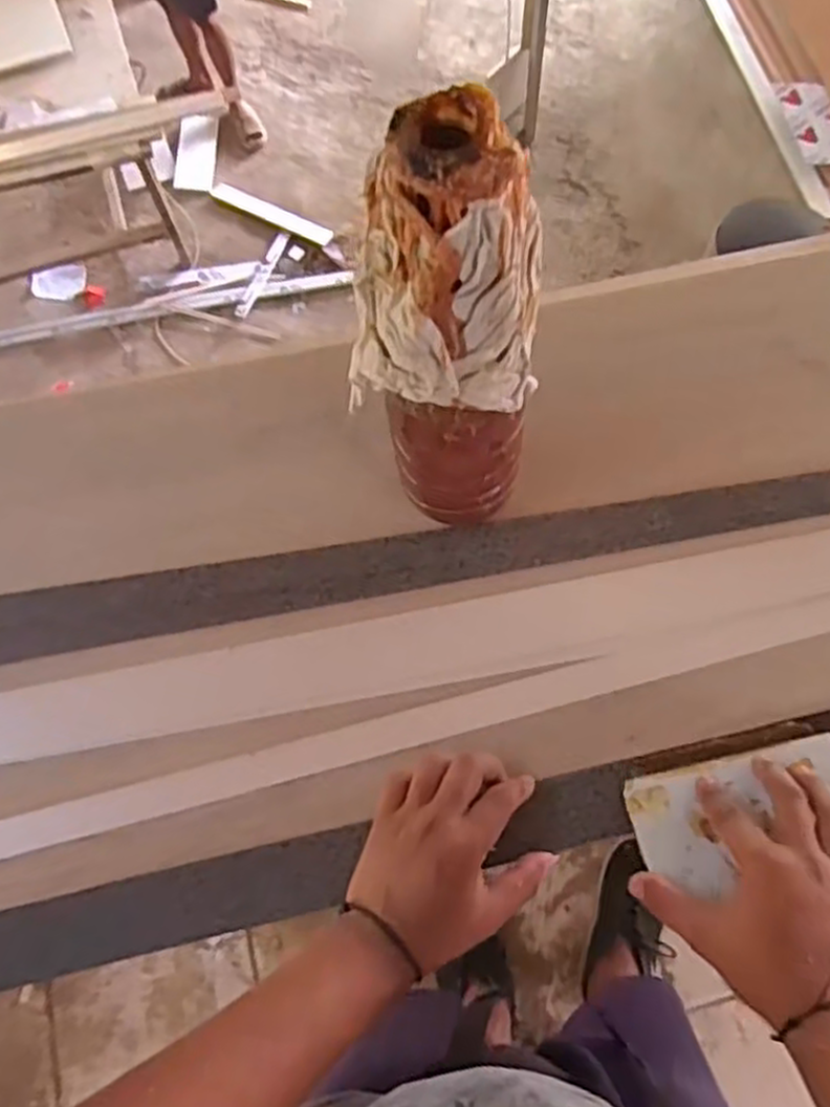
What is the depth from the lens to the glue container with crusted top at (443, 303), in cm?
42.9
